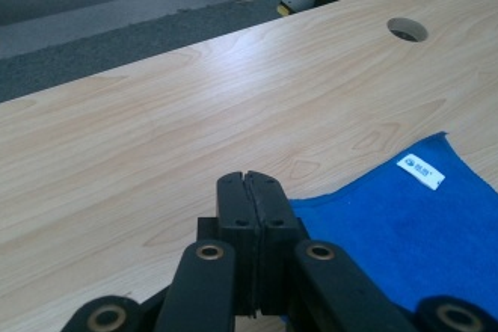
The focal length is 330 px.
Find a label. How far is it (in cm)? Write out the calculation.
Pixel: (421, 169)
Endpoints: (403, 157), (439, 183)
Apparent size = √((439 - 403)² + (183 - 157)²) = 44 px
Real size ≈ 3.4 cm
Distance from the camera = focal length · real size / apparent size = 330 · 3.4 / 44 = 25.5 cm
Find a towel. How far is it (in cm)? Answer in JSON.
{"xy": [436, 249], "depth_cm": 23.4}
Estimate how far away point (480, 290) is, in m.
0.219
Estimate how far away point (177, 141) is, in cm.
27.7
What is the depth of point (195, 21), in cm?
134.8
